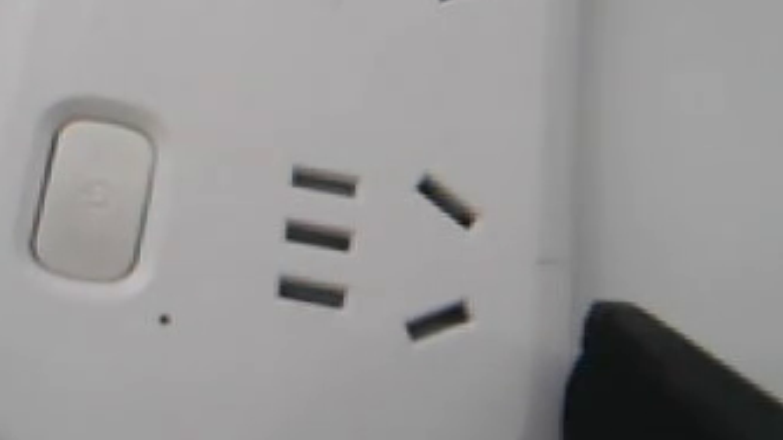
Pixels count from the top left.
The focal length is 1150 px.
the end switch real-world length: 2 cm
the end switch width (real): 1 cm
